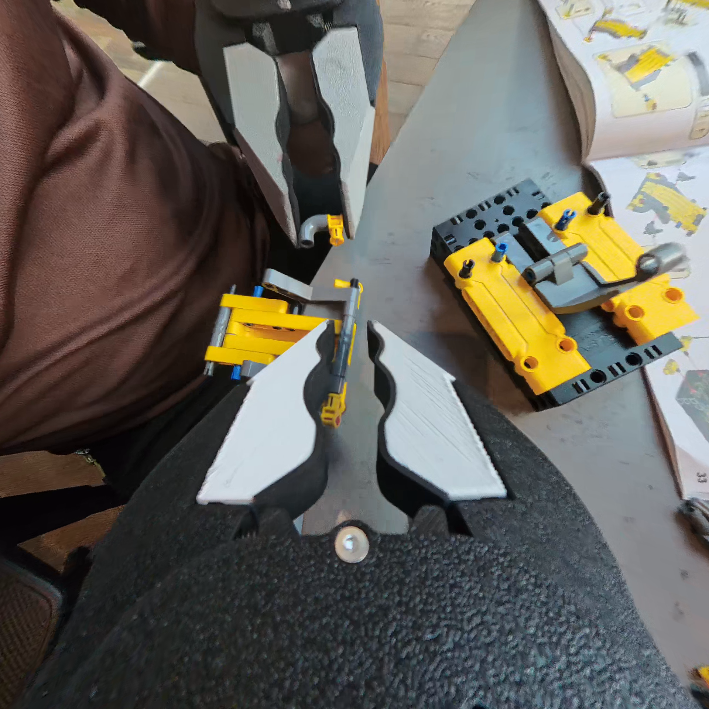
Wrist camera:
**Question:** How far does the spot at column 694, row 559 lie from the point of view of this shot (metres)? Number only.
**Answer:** 0.121

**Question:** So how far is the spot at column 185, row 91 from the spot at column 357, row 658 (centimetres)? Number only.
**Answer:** 191.4

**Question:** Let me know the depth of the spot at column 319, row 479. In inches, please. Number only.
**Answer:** 2.9

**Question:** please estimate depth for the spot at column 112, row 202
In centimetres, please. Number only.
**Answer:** 18.5

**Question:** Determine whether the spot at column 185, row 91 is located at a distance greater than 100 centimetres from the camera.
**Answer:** yep

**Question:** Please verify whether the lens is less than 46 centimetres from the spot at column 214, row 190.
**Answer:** yep

